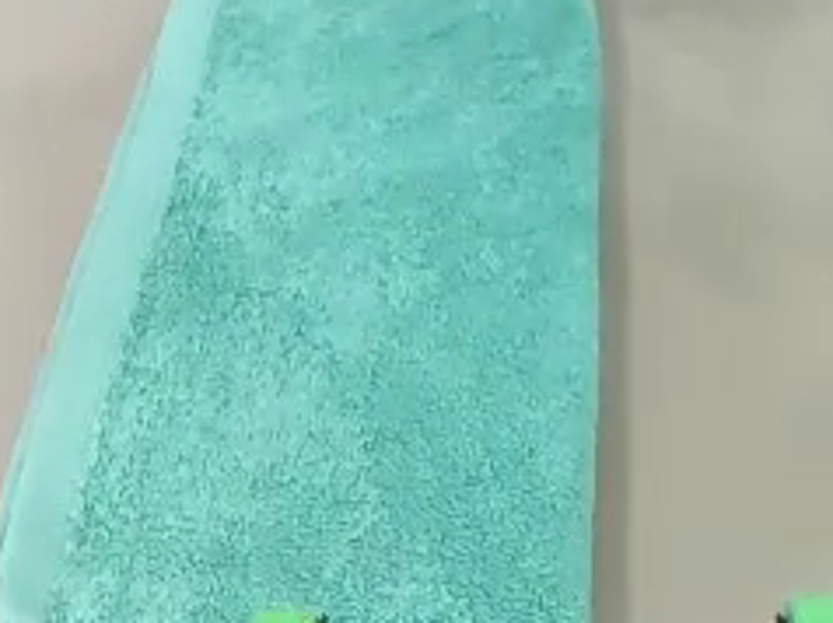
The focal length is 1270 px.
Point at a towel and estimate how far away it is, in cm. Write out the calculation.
Location: (330, 267)
Opposite edges: (76, 268), (600, 309)
Apparent size = sqrt((600 - 76)**2 + (309 - 268)**2) = 526 px
True size ~ 17.4 cm
Depth = focal length * true size / apparent size = 1270 * 17.4 / 526 = 42.0 cm
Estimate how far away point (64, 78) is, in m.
0.479
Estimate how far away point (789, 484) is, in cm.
37.6
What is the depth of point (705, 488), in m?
0.374
